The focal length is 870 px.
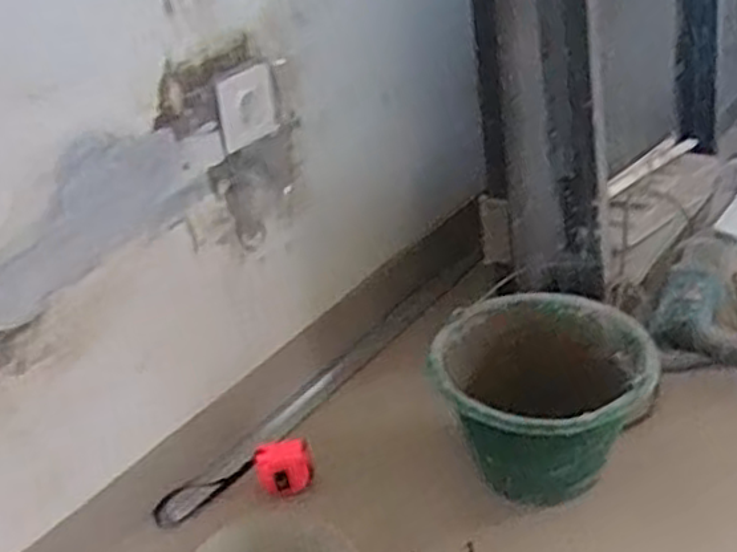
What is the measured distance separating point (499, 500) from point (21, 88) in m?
0.70

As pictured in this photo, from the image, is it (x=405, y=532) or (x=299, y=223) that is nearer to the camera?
(x=405, y=532)

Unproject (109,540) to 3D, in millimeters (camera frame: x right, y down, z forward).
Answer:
(-304, 311, 1034)

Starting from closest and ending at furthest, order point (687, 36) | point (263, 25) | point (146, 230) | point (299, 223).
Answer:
point (146, 230)
point (263, 25)
point (299, 223)
point (687, 36)

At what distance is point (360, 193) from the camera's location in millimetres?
1312

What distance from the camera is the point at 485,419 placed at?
1.00 m

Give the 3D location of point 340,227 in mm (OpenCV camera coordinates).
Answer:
(-41, -71, 1278)

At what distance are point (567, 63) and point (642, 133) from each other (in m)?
0.56

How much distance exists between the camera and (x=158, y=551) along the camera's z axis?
1.07 m

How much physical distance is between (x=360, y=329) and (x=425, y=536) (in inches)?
17.48

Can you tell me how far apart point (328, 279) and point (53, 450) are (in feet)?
1.55

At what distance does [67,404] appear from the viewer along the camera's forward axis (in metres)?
0.94

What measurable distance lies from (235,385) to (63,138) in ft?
1.43

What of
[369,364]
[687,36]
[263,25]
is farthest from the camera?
[687,36]

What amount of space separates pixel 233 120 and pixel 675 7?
1109 mm

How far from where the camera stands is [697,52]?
6.009 feet

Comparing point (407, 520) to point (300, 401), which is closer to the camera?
point (407, 520)

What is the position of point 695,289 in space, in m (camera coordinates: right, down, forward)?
(0.502, 0.021, 1.331)

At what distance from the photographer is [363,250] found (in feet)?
4.40

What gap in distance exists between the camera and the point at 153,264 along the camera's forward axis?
0.99 m

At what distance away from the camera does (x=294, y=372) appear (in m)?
1.26

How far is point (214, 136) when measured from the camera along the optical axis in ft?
3.35
